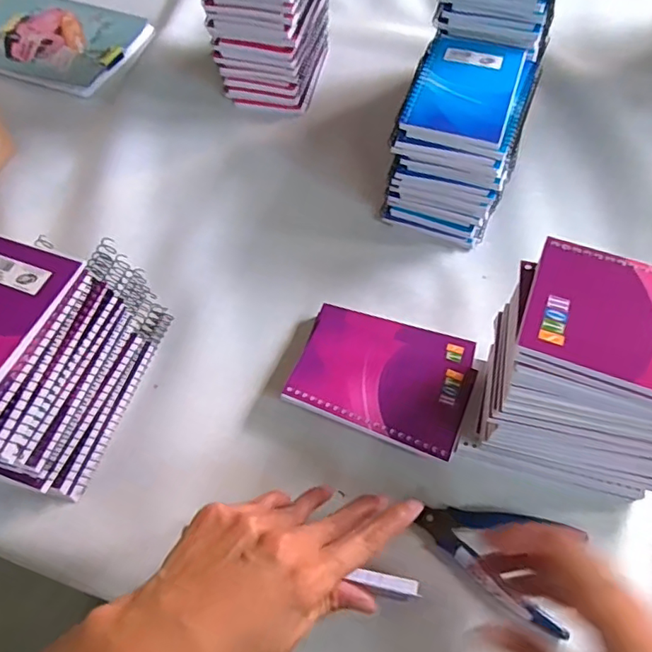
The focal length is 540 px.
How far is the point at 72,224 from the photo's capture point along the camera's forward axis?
0.526 meters

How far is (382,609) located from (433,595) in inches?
1.40

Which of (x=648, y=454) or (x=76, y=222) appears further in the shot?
(x=76, y=222)

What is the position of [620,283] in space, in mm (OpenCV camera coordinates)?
(168, -24, 308)

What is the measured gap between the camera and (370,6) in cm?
74.3

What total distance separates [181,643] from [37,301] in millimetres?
219

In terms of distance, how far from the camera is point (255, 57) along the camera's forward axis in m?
0.588

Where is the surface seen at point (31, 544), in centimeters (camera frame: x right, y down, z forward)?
(-20.0, 14.8, 36.7)

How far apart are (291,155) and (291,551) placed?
0.431 m

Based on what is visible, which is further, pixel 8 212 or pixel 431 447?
pixel 8 212

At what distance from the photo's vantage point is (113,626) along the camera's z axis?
0.811 ft

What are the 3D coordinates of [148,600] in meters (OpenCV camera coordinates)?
(-0.084, 0.129, 0.254)

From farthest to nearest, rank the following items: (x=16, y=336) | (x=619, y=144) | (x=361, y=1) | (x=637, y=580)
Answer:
(x=361, y=1), (x=619, y=144), (x=637, y=580), (x=16, y=336)

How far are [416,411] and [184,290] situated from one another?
23.4 centimetres

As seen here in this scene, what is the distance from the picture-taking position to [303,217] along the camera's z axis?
1.754ft

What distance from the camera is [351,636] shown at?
34.7 cm

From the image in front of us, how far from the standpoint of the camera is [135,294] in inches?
16.53

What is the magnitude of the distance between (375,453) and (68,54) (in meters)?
0.625

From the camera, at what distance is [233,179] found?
567mm

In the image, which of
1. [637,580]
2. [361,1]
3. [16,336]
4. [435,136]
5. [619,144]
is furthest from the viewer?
[361,1]

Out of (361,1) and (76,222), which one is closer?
(76,222)

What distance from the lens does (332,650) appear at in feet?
1.119

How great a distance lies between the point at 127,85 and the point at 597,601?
0.686m
